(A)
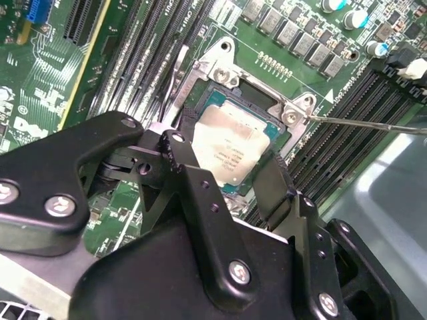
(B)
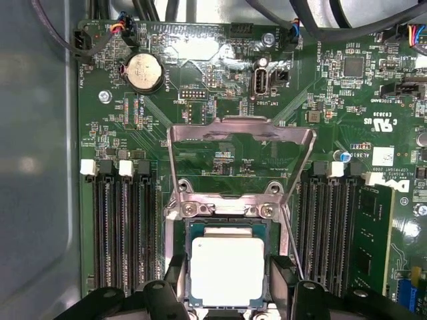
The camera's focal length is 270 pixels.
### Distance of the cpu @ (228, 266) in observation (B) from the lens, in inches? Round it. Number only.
6

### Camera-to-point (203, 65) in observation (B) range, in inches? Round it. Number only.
6

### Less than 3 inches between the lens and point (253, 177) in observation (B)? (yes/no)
No

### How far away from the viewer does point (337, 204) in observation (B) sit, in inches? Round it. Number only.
6

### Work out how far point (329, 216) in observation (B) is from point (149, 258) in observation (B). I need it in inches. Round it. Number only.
4

